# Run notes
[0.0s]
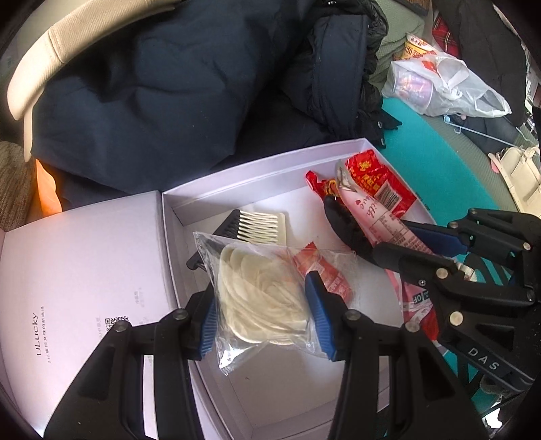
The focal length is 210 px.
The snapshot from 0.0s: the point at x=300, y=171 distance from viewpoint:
22.0 cm
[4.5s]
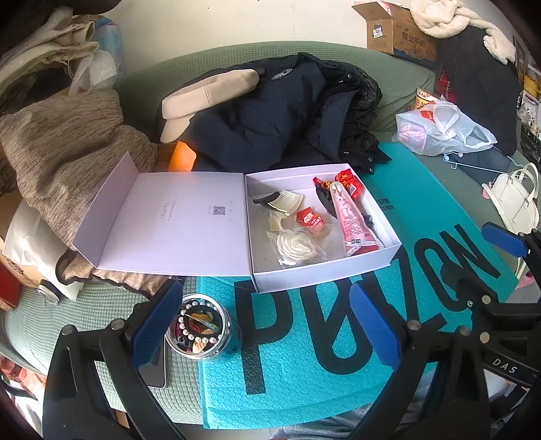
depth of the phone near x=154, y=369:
22.6 cm
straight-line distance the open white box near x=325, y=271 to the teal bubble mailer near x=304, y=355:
12.8 cm
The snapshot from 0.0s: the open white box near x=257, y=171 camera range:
20.4 cm
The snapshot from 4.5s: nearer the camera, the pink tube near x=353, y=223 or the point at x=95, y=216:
the point at x=95, y=216
